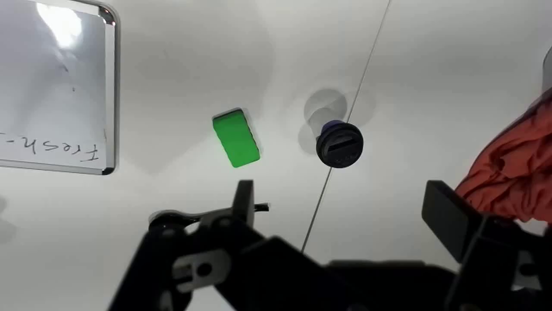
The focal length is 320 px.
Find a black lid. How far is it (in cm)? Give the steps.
Pixel: (340, 145)
Endpoints: (317, 138), (362, 152)
Apparent size = √((362 − 317)² + (152 − 138)²) = 47 px
True size ≈ 7.9 cm
Depth = focal length × true size / apparent size = 320 × 7.9 / 47 = 53.8 cm
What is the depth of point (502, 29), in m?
0.564
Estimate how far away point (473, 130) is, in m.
0.686
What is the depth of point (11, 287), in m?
0.683
